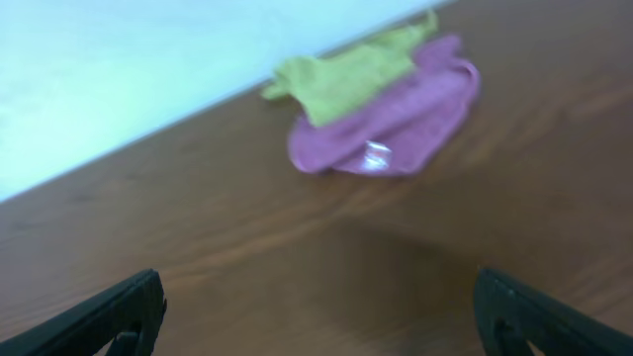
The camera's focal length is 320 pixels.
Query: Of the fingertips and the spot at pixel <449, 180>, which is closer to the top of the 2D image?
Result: the spot at pixel <449, 180>
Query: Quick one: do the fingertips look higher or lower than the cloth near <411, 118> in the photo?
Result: lower
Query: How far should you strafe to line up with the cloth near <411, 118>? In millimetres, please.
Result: right 104
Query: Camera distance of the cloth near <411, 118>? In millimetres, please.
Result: 346
